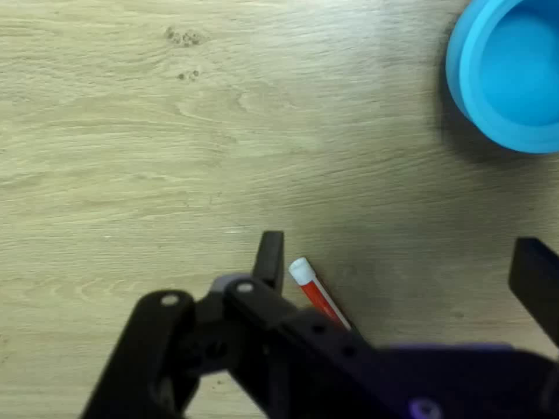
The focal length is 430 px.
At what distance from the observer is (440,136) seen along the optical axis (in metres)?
0.313

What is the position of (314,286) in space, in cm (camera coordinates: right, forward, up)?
(3.0, 37.0, -6.7)

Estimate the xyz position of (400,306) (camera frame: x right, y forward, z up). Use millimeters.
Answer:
(111, 383, -89)

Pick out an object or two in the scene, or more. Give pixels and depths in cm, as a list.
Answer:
- marker (318, 295): 37.3 cm
- pot (551, 134): 25.5 cm

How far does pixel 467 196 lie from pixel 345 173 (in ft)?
0.322

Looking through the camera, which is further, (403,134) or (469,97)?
(403,134)

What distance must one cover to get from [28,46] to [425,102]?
0.974 feet

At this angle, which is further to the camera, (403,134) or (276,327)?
(403,134)

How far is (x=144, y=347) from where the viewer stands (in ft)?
0.308

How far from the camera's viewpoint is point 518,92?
28.0 cm

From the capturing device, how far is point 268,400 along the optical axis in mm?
104

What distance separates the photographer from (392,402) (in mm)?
69

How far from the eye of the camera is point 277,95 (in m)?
0.319

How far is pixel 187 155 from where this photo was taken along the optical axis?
0.349 meters

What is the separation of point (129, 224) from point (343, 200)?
18.8 centimetres

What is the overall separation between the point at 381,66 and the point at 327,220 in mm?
128

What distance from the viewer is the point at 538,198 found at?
1.050 feet

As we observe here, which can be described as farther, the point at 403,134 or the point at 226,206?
the point at 226,206
